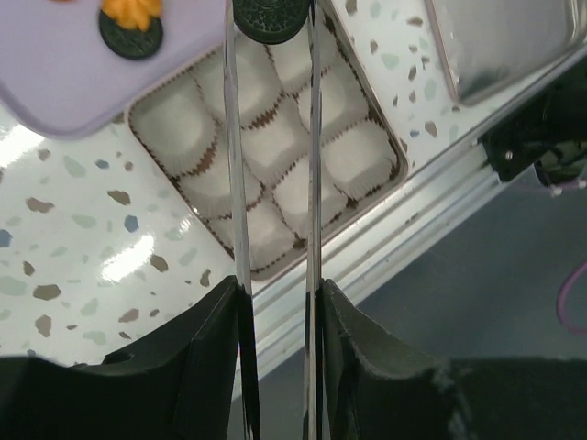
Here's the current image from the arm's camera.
Q: What's the distance to the point at 359,18 from the camera position?
A: 33.1 cm
Q: What's the distance from my viewpoint to the point at 58,319?
A: 32.8 cm
Q: What distance is there between the point at 359,18 and the point at 58,319?
A: 39.6 cm
Q: What is the depth value of the point at 434,93?
A: 37.6 cm
